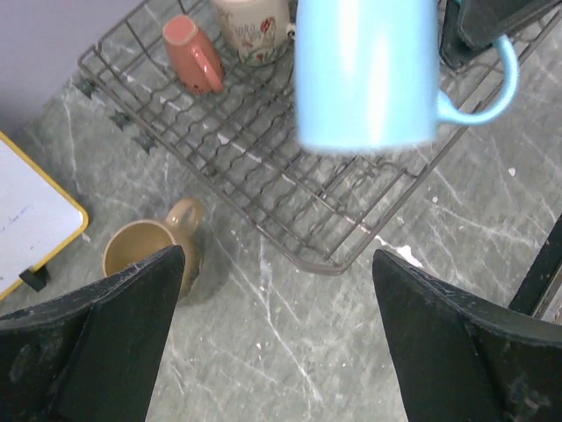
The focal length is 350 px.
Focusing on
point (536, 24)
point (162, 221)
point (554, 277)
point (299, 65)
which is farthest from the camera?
point (536, 24)

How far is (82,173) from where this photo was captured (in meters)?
0.498

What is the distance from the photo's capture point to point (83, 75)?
54.6 centimetres

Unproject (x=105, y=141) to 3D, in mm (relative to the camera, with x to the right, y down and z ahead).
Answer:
(-260, -106, 509)

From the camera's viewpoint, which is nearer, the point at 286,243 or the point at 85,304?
the point at 85,304

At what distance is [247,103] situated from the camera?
50.3 cm

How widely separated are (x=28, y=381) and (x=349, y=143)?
0.506 ft

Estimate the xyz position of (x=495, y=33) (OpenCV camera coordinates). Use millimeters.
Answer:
(99, -82, 156)

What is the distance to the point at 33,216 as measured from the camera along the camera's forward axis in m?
0.429

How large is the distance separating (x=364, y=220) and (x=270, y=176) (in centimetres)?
13.9

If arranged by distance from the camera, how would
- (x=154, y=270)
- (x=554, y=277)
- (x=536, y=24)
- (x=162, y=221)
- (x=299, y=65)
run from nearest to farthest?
(x=154, y=270) < (x=299, y=65) < (x=162, y=221) < (x=554, y=277) < (x=536, y=24)

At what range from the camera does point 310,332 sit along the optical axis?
41.0 cm

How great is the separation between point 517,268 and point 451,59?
338 mm

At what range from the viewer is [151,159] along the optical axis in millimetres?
494

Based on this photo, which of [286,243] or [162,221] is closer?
[162,221]

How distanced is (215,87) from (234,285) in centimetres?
26.0

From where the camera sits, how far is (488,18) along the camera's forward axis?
0.509ft

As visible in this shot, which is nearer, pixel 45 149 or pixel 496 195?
pixel 496 195

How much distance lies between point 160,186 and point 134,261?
4.69 inches

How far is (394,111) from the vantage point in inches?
6.59

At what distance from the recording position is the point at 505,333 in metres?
0.069

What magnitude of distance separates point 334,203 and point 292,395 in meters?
0.236

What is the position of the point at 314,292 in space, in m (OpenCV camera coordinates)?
(0.043, 0.097, 0.422)
